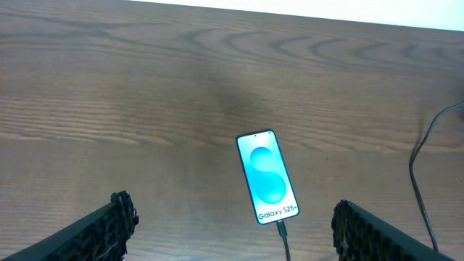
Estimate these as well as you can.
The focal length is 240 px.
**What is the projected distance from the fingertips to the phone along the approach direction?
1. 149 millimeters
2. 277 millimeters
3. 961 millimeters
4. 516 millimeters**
2.

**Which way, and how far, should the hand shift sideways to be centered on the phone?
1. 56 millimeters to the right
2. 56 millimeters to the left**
1.

